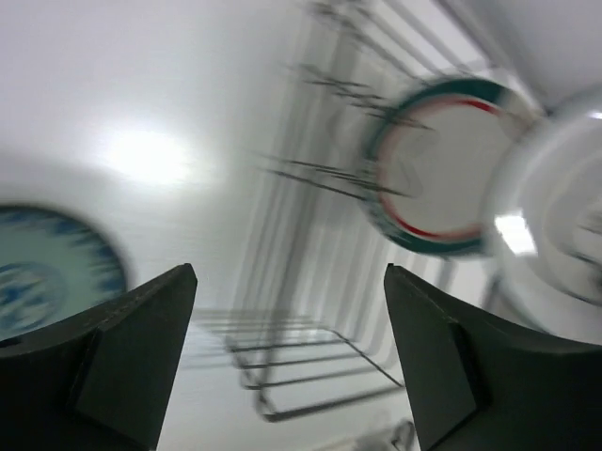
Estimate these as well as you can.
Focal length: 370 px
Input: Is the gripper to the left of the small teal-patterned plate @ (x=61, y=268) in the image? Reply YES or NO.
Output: NO
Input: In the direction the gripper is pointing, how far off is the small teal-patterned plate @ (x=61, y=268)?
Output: 0.076 m
